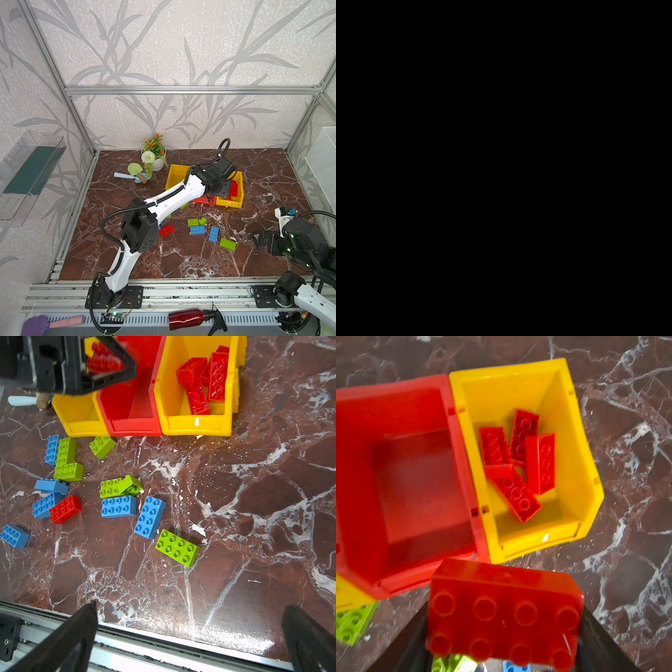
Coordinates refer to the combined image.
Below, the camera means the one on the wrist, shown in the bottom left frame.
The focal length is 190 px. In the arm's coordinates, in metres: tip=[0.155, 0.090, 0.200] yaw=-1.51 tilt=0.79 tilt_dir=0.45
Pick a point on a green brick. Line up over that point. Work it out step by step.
Green brick: at (177, 548)
Where the gripper would land: (233, 577)
Error right in the image: about -0.079 m
Error up in the image: about 0.038 m
Image right, in the arm's axes = (cos(yaw), sin(yaw)) = (cos(-1.51), sin(-1.51)) = (0.061, -0.998)
Image up, in the arm's axes = (-sin(yaw), cos(yaw)) = (0.998, 0.061)
Move = error right * image right + error up * image up = -0.079 * (0.061, -0.998) + 0.038 * (0.998, 0.061) = (0.033, 0.081) m
New position = tip + move = (0.155, 0.090) + (0.033, 0.081) = (0.188, 0.171) m
Distance to move = sqrt(0.033^2 + 0.081^2) = 0.087 m
Lined up before the move (within 0.02 m)? 0.087 >= 0.02, so no
